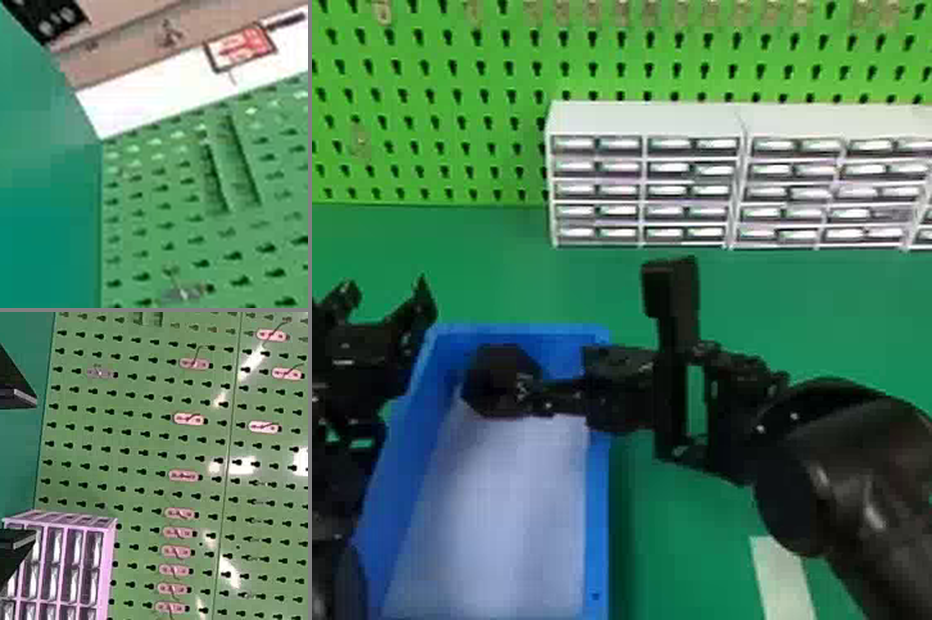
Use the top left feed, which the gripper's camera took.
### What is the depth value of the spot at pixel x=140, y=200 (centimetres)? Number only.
103

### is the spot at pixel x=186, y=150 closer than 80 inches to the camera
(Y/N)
Y

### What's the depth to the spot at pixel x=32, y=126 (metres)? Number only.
0.85

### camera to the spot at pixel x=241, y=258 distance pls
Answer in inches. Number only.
34

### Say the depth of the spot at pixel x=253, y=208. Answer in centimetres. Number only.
93

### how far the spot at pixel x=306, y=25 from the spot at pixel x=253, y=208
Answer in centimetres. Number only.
75

